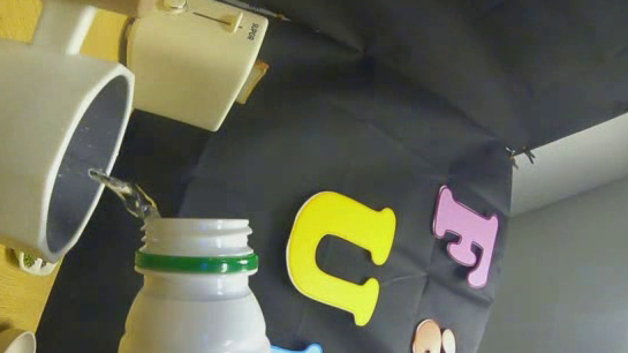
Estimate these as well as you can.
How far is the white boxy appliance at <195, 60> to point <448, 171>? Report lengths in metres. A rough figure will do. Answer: Approx. 0.94m.
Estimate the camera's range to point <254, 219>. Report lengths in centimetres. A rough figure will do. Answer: Approx. 83cm.
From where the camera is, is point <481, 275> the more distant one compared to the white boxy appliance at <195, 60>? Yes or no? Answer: Yes.
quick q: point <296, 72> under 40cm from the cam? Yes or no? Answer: No.
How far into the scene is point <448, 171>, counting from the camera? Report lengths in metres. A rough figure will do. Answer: Approx. 1.19m.
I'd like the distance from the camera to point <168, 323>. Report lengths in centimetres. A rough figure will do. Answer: Approx. 9cm.
